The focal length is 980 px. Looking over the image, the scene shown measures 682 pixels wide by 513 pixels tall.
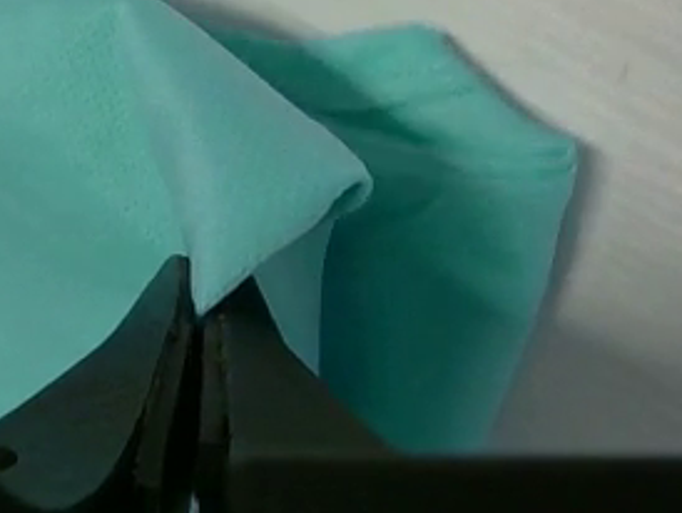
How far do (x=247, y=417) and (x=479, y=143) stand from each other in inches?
3.69

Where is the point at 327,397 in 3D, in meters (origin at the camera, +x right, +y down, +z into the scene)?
(-0.001, 0.013, 0.093)

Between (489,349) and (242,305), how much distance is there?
0.068m

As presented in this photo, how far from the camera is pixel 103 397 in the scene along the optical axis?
0.090m

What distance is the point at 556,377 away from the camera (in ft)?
0.572

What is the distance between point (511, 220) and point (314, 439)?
0.094 metres

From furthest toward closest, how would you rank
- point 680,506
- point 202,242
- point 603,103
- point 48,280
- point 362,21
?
point 48,280
point 362,21
point 603,103
point 202,242
point 680,506

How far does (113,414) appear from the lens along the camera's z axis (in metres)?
0.086

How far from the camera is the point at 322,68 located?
0.181 m

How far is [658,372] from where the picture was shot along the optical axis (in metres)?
0.164

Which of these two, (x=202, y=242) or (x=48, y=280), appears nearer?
(x=202, y=242)

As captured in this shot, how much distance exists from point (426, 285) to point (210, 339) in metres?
0.077

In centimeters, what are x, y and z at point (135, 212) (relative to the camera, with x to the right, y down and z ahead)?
(-4.2, -0.9, 19.6)

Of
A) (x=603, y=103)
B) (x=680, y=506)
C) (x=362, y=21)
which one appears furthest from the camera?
(x=362, y=21)

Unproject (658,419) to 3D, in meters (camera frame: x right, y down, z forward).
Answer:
(0.051, 0.026, 0.166)

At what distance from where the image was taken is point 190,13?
0.200 meters

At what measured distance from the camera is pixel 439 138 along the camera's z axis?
17.2 centimetres

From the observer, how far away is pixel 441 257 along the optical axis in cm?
17.7

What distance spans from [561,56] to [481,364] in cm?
5.6

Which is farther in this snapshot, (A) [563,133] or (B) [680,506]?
(A) [563,133]

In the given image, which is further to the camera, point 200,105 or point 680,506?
point 200,105

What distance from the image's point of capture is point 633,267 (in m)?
0.162

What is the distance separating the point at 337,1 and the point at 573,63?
46 mm
